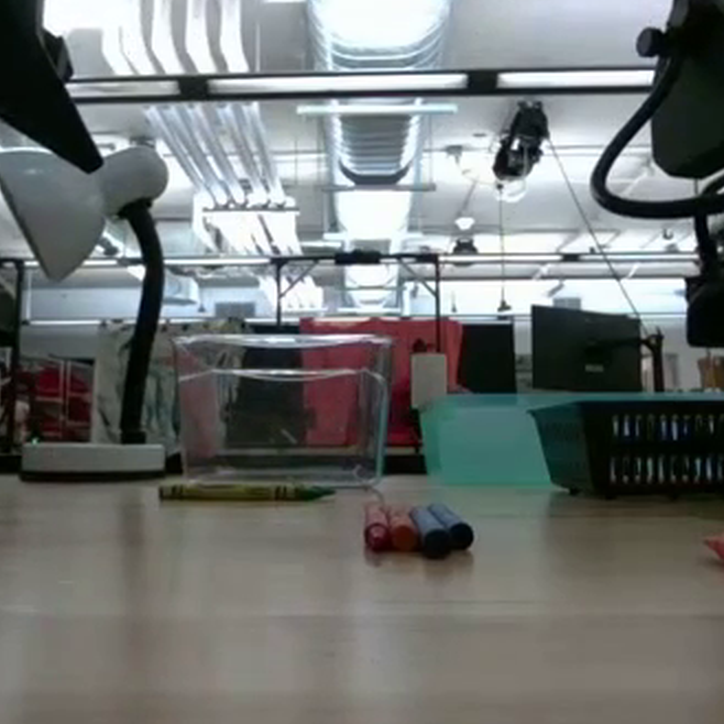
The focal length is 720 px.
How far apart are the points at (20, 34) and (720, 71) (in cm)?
30.9
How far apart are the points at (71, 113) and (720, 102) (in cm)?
29.2
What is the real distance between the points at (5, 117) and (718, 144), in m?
0.347
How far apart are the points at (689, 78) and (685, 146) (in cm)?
2.8
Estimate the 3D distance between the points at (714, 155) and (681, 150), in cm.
1.3
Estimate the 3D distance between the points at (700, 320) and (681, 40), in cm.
12.0
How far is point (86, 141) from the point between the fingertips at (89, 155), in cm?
1.7
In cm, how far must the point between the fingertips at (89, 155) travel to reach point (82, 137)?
1.8
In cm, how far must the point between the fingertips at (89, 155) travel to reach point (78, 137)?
1.8
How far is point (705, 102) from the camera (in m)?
0.290
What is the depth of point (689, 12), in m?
0.302
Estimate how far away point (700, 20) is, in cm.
29.5
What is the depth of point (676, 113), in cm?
30.7
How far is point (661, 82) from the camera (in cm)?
32.0
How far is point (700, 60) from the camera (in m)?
0.295
